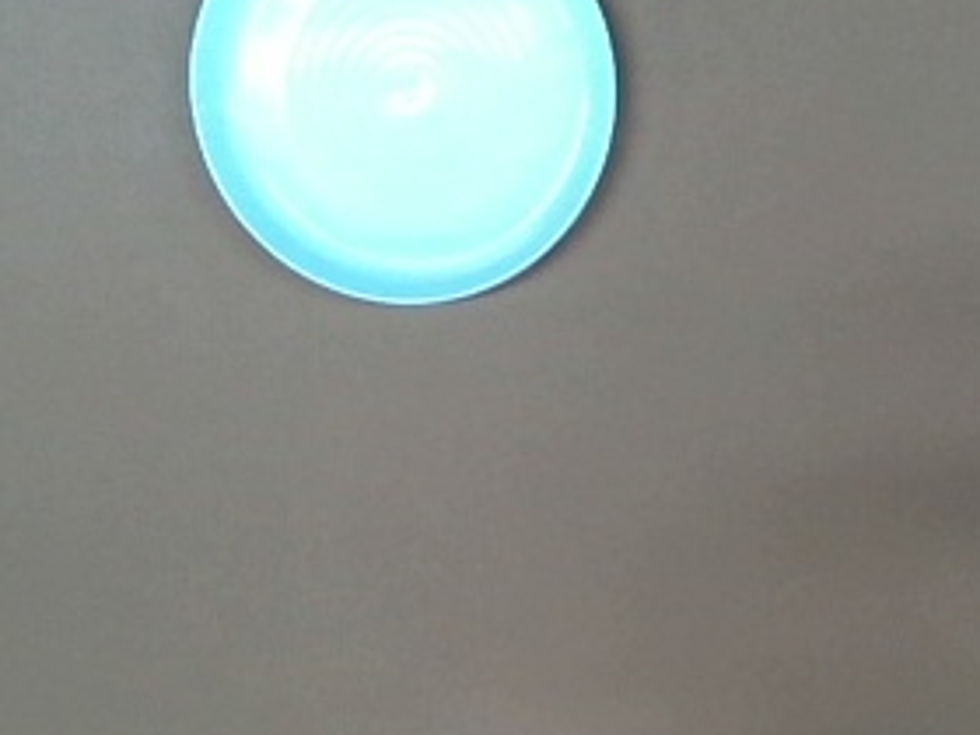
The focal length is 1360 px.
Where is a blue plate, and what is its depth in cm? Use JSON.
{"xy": [404, 78], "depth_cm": 59.5}
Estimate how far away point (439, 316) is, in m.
0.625
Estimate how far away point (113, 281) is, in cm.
62.1
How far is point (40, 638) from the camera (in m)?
0.657
